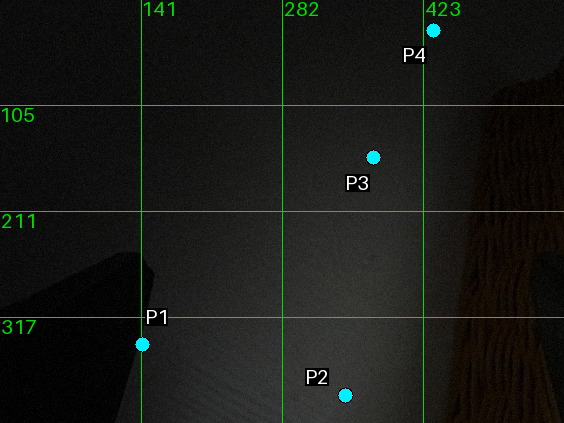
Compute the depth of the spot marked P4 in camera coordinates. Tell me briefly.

Around 13.3 inches.

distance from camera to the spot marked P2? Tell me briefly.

The camera is 9.9 inches from the spot marked P2.

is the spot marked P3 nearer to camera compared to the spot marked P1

No

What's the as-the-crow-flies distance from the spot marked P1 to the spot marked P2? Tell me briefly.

Roughly 3.2 inches in a straight line.

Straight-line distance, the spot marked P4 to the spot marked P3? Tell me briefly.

About 3.7 inches.

